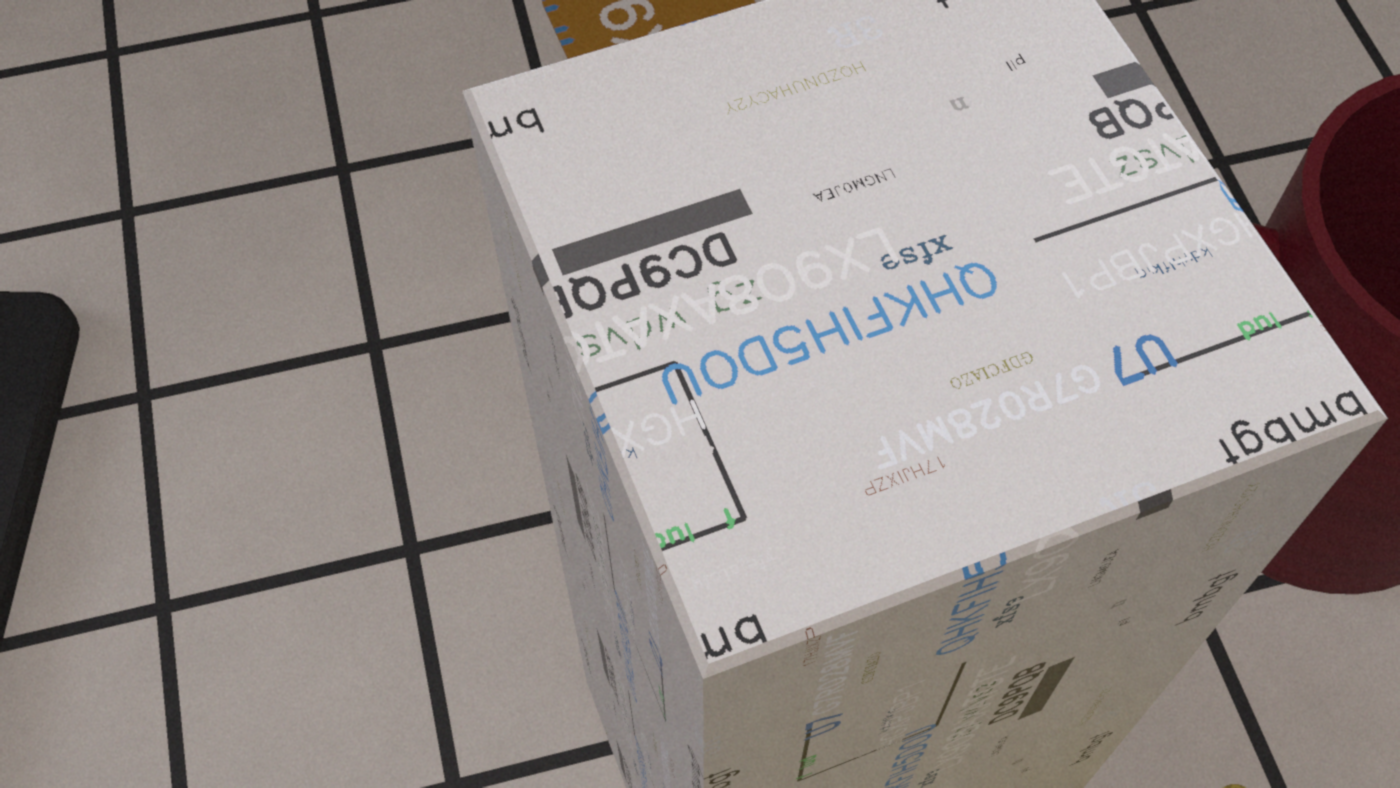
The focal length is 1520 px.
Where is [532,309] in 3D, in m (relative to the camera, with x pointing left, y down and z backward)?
(0.018, -0.009, -0.162)

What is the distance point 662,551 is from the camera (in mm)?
131

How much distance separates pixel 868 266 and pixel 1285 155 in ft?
0.927

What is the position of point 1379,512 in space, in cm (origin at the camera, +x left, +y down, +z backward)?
(-13.2, 2.3, -29.6)

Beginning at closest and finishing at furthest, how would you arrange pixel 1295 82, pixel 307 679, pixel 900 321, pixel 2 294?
pixel 900 321 → pixel 307 679 → pixel 2 294 → pixel 1295 82

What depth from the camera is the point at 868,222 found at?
14.8 cm

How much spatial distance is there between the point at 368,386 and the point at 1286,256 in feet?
0.664

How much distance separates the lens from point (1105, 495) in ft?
0.437

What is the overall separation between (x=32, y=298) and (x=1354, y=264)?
302 millimetres

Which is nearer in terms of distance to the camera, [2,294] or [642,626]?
[642,626]

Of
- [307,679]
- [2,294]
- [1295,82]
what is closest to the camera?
[307,679]

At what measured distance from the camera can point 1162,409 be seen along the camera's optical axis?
0.137 meters

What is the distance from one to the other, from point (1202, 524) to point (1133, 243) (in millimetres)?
28

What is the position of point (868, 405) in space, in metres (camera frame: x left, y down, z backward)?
(-0.015, 0.001, -0.138)

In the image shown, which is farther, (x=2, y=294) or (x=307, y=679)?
(x=2, y=294)

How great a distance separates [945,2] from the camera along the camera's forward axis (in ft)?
0.530

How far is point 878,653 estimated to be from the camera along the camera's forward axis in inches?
5.48

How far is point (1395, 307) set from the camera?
13.48 inches

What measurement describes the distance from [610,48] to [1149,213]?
5.7 cm

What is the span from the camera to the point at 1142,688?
19.8cm

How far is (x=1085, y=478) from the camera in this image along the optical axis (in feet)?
0.440

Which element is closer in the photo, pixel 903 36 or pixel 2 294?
pixel 903 36

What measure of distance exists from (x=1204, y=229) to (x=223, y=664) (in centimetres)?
24.3
